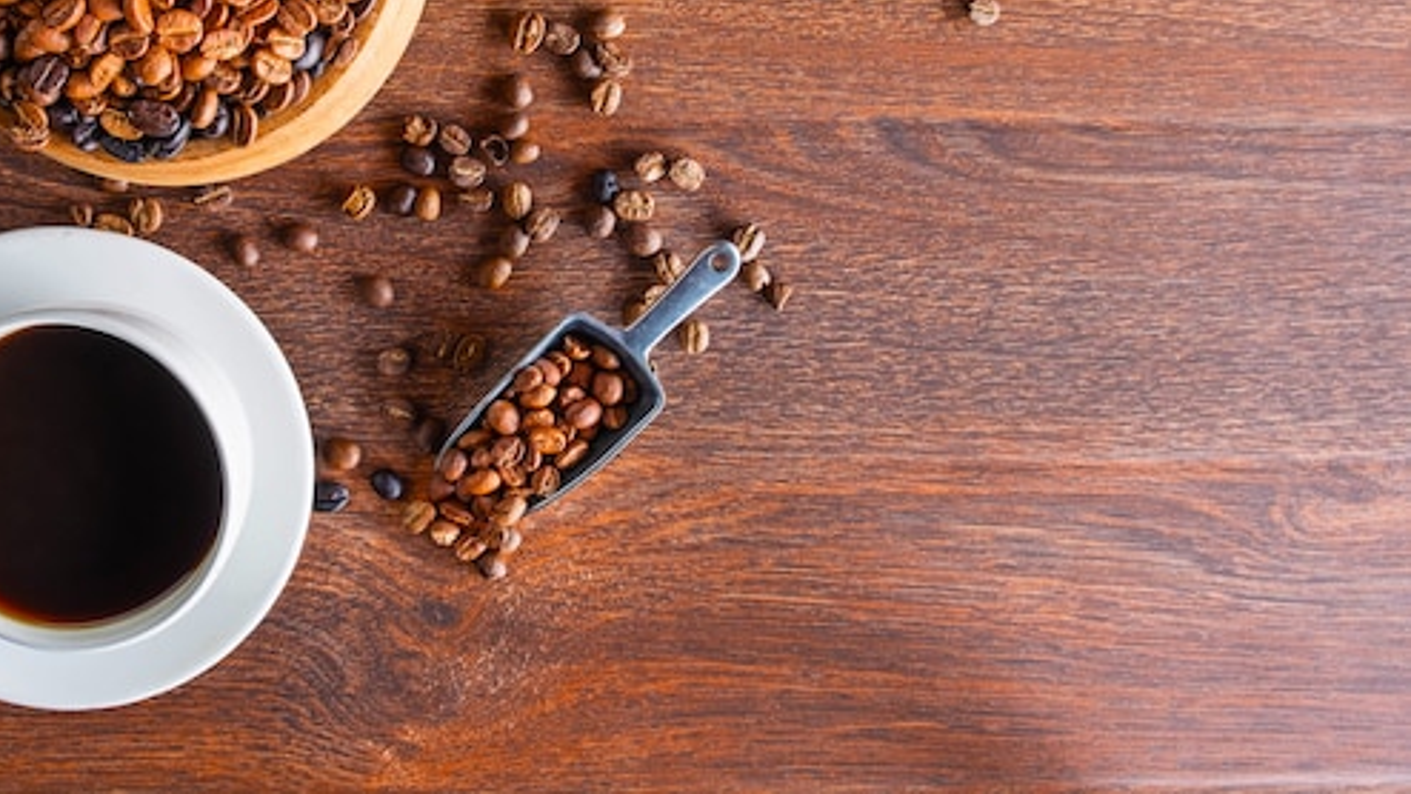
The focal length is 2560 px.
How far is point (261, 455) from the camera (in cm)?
76.5
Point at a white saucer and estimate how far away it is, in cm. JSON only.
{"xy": [29, 287], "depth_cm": 75.6}
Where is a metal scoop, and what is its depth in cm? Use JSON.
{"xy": [626, 355], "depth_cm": 79.6}
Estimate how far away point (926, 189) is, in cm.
81.9
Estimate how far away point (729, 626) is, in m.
0.829
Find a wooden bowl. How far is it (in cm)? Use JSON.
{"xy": [372, 29], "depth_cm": 73.8}
